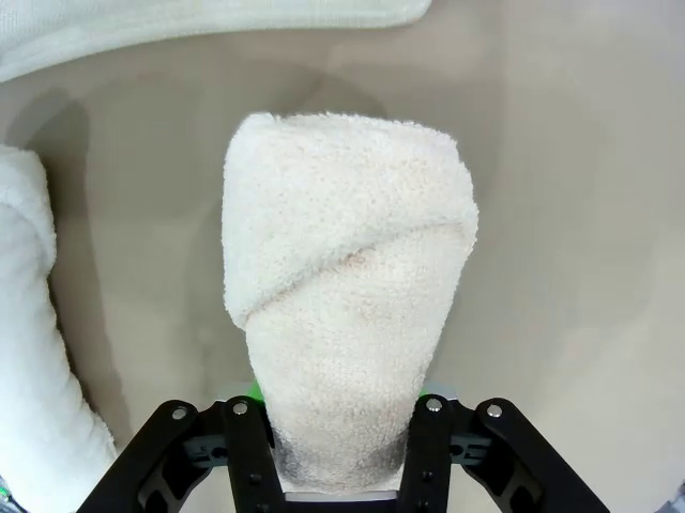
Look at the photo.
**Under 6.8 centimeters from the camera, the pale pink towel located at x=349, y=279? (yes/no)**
no

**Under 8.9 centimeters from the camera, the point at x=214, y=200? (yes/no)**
no

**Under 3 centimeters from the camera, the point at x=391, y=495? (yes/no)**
no

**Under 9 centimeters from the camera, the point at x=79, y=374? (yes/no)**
no

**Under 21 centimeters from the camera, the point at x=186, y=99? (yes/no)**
yes

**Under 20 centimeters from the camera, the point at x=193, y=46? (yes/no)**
yes

